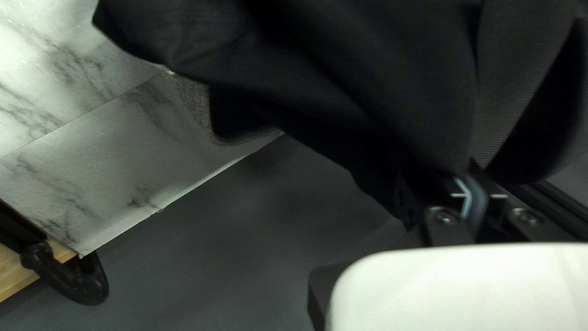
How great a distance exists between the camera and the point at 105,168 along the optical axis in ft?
1.136

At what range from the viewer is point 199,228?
0.463 metres

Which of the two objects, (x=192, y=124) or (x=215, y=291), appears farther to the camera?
(x=215, y=291)

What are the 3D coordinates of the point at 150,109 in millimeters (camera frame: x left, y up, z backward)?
(130, 51, -337)

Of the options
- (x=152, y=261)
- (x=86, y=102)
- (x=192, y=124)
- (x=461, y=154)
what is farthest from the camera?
(x=152, y=261)

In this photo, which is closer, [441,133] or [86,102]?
[441,133]

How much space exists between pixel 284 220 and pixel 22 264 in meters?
0.264

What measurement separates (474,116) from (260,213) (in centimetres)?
35.5

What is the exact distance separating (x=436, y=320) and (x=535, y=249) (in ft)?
0.103

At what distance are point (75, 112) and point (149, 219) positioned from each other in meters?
0.211

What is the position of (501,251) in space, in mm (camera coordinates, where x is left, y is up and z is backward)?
(-43, -18, -81)

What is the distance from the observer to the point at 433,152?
0.133 meters

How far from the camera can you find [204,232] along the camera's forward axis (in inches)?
18.09

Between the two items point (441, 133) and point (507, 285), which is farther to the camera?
point (441, 133)

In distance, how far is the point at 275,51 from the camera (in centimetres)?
15.6

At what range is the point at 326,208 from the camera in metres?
0.454

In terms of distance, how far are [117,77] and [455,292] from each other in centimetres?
30.3

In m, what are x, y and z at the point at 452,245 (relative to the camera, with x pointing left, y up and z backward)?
(-0.042, -0.021, -0.101)

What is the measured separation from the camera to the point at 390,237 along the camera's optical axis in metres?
0.424

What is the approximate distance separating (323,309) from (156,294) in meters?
0.392

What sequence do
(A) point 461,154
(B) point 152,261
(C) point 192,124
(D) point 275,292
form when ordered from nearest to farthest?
(A) point 461,154, (C) point 192,124, (D) point 275,292, (B) point 152,261

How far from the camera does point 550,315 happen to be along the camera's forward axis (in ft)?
0.221

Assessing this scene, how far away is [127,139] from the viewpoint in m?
0.342
